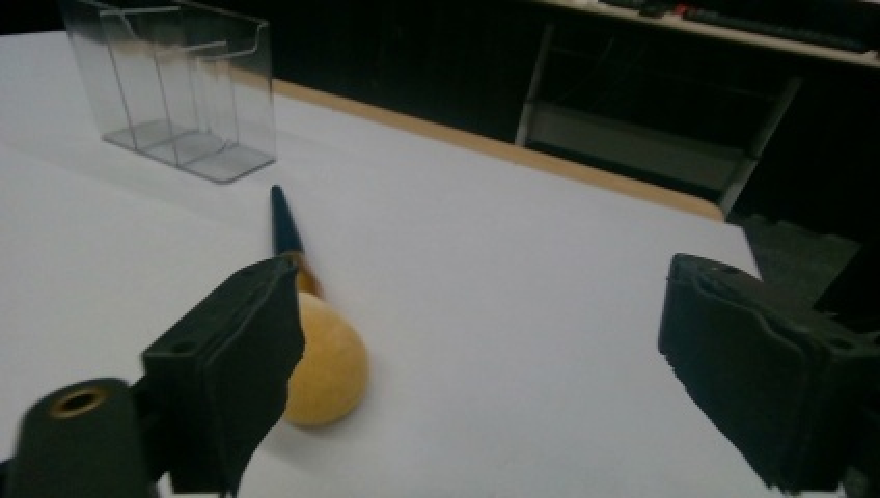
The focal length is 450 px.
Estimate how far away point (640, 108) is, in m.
1.657
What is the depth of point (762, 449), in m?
0.069
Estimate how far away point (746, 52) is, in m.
0.927
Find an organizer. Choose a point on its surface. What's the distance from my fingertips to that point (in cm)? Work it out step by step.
Where the fingertips would meet: pixel (474, 275), depth ~ 11.2 cm
Organizer: pixel (173, 57), depth ~ 27.3 cm
Ahead = object depth - fingertip depth = 27.3 - 11.2 = 16.1 cm
Right of the fingertips ~ -17.1 cm
Down from the fingertips ~ -12.4 cm
Straight-line distance = sqrt(ahead**2 + right**2 + down**2) = sqrt(16.1**2 + (-17.1)**2 + (-12.4)**2) = 26.6 cm
